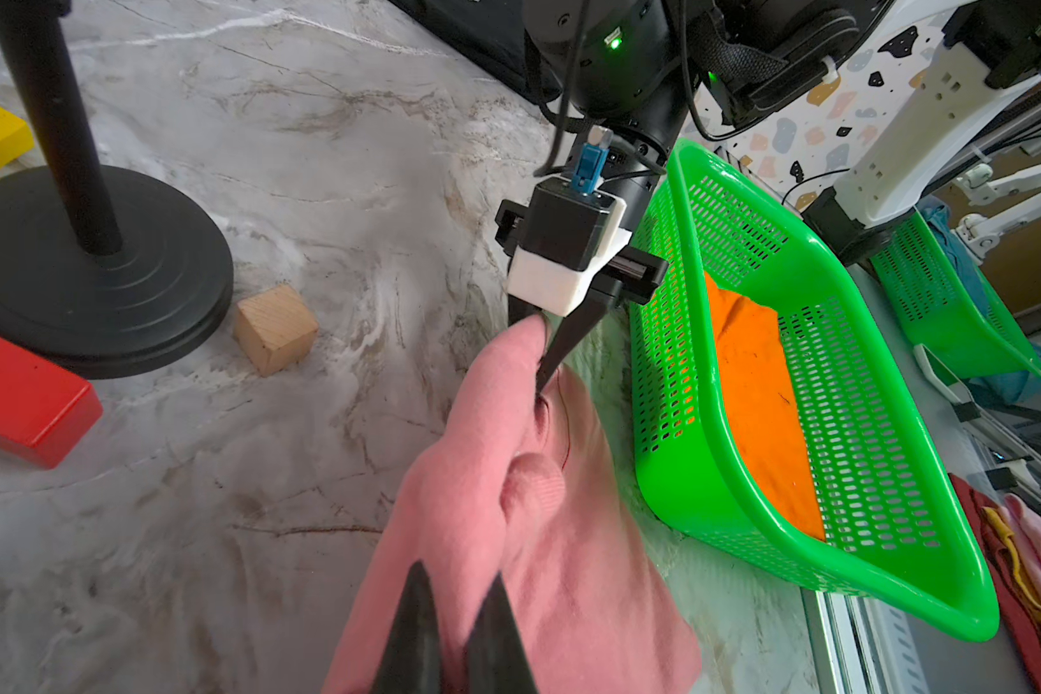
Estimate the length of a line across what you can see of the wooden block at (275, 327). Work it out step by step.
Real size: about 3.8 cm
Opposite edges: (240, 345), (310, 311)
Apparent size = sqrt((310 - 240)^2 + (345 - 311)^2) = 78 px
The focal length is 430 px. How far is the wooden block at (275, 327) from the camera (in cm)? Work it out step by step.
Distance from the camera = focal length * real size / apparent size = 430 * 3.8 / 78 = 20.9 cm
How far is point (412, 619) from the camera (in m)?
0.07
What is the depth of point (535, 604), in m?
0.23
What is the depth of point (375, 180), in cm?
33.1
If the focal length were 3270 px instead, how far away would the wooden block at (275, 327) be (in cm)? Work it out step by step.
Distance from the camera = focal length * real size / apparent size = 3270 * 3.8 / 78 = 159.3 cm
